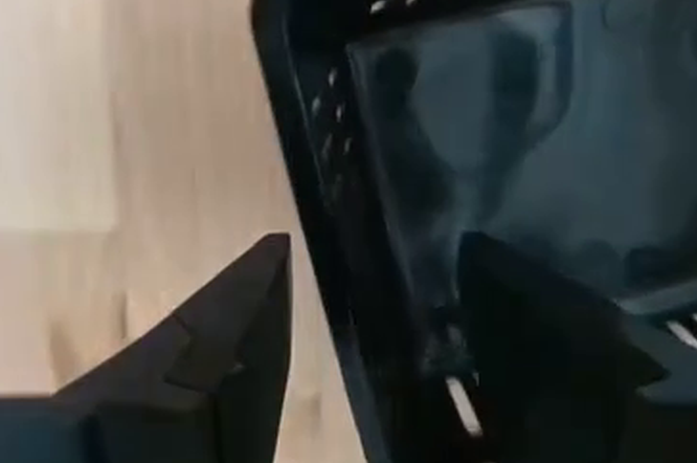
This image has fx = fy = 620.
**How far the fingers are from the black basket at <600, 81>, in centimetres? No need to be exact. Digits only.**
8

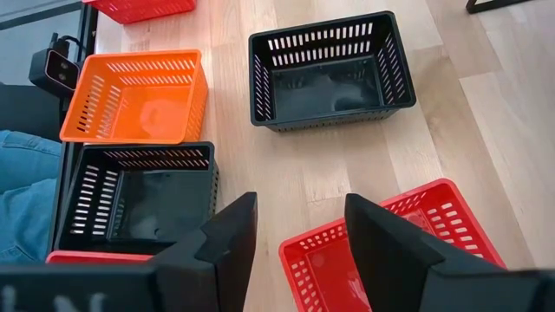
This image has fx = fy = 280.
**How far the fingers are from the red basket at <315, 254>, in centimetres? No need to be exact. Digits only.**
20

